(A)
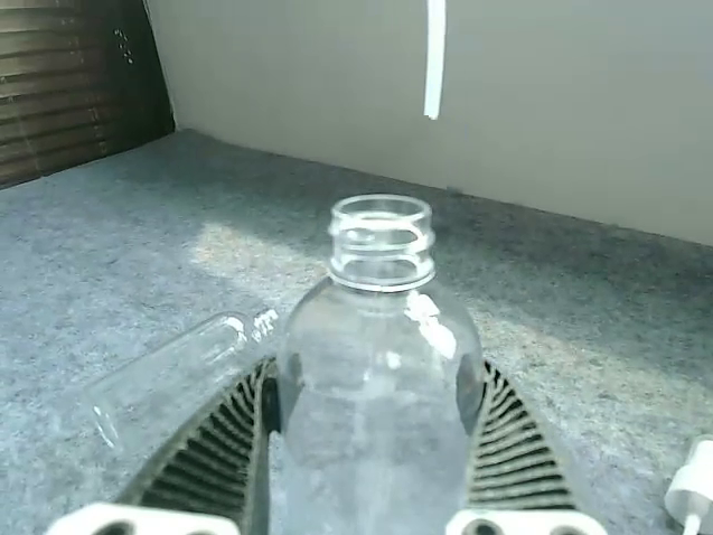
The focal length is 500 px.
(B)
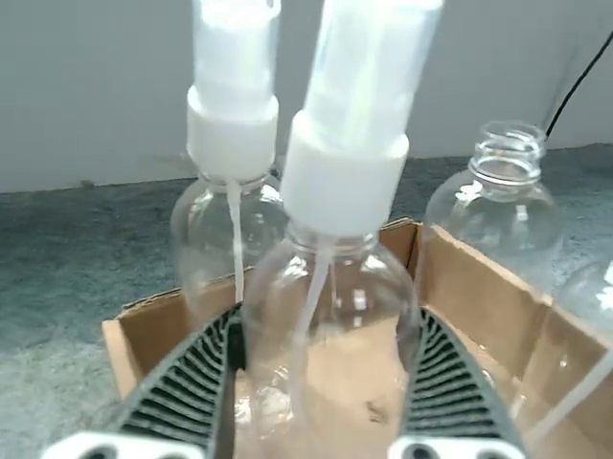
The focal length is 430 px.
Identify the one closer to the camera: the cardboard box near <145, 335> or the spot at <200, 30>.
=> The spot at <200, 30>.
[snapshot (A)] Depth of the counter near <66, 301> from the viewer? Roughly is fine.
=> 38 centimeters.
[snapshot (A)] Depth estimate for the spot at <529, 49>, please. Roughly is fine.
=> 41 centimeters.
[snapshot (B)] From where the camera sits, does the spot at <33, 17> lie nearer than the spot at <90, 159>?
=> Yes.
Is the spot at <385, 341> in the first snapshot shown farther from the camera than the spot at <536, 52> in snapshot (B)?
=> No.
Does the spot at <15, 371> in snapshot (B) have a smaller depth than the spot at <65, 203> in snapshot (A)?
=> Yes.
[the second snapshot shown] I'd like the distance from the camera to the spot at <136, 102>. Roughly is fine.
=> 31 centimeters.
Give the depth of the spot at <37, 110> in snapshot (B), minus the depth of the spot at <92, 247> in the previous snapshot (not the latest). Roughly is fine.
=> -16 centimeters.
